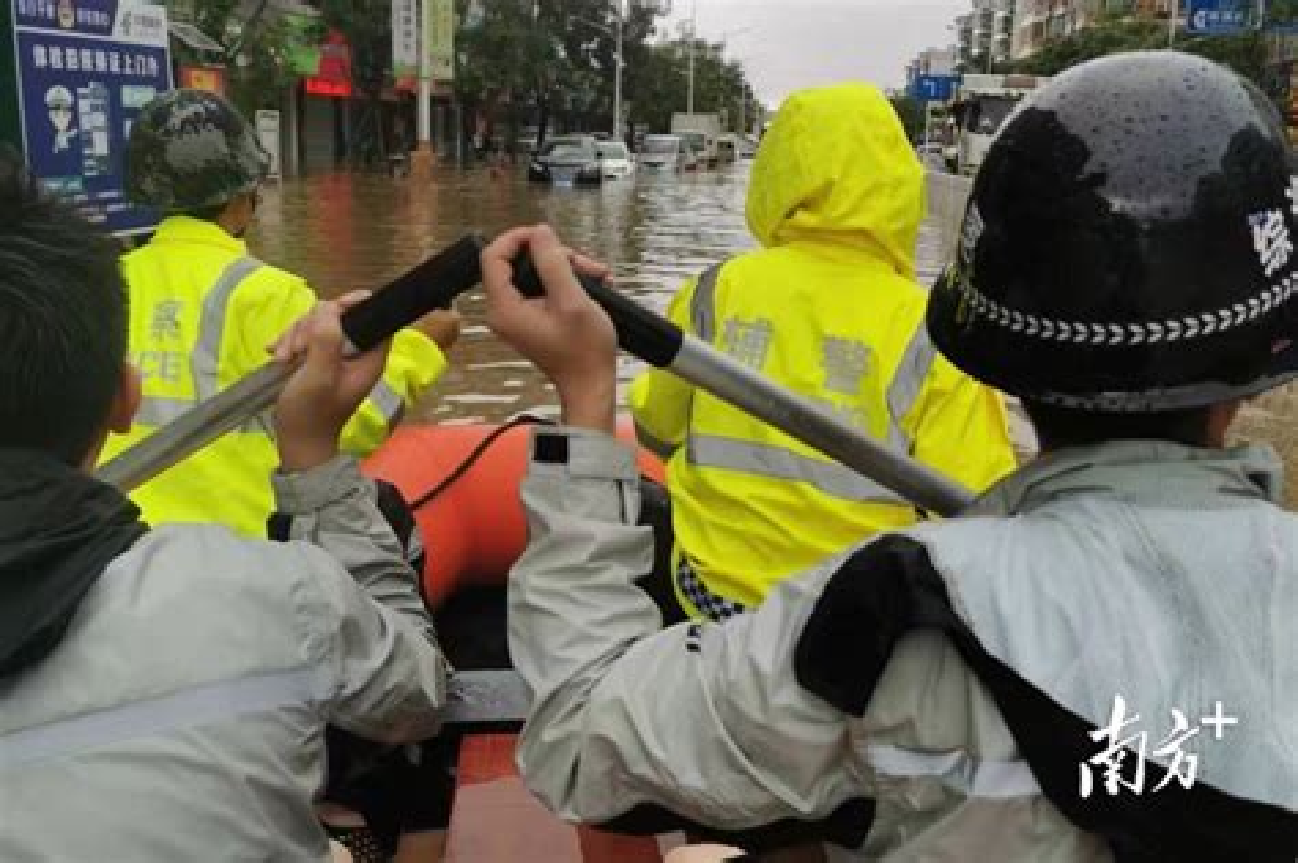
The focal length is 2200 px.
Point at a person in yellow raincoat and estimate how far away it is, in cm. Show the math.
Position in the image: (811, 349)
Edges: (751, 606), (877, 91)
Apparent size = sqrt((877 - 751)^2 + (606 - 91)^2) = 530 px
Physical size: about 84.0 cm
Distance from the camera = focal length * physical size / apparent size = 2200 * 84.0 / 530 = 348.7 cm
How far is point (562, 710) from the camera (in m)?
2.479
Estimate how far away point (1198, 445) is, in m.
2.397
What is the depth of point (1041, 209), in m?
2.355
